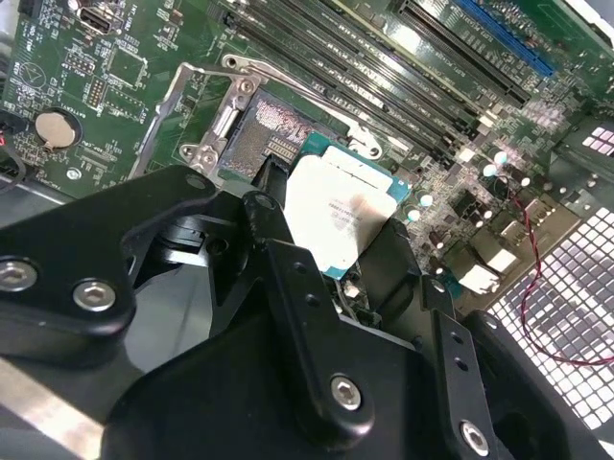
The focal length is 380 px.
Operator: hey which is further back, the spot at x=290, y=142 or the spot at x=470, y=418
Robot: spot at x=290, y=142
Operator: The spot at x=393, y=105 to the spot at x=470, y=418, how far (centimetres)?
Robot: 17.5
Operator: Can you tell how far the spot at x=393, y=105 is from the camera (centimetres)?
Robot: 21.2
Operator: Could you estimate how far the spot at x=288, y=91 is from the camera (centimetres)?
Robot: 20.6
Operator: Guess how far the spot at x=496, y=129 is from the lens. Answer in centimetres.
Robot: 22.5
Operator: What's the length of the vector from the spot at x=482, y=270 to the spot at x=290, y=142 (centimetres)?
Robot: 14.6
